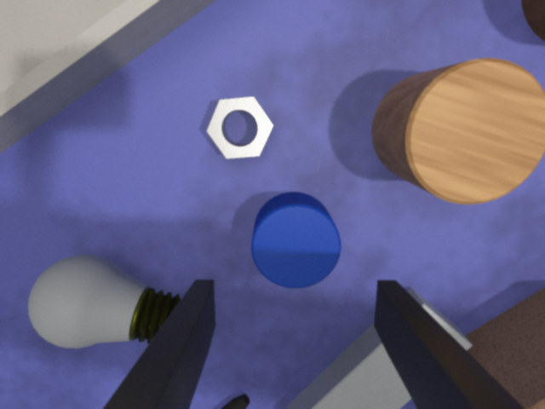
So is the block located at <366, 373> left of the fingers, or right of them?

Right.

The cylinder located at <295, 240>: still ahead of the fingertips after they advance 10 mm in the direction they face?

Yes.

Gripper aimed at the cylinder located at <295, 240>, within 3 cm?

Yes.

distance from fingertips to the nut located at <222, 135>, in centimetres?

~7.9 cm.

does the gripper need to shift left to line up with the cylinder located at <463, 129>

No.

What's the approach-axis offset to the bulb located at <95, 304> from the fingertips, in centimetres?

~1.8 cm.

